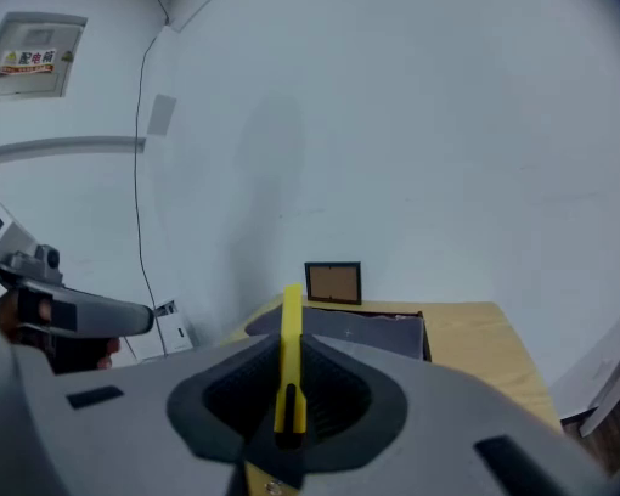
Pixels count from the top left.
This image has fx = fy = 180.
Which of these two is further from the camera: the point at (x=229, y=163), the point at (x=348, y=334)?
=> The point at (x=229, y=163).
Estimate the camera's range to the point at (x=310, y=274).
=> 512 mm.
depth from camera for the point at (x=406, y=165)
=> 361 mm.
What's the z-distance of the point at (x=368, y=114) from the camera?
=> 360 mm.
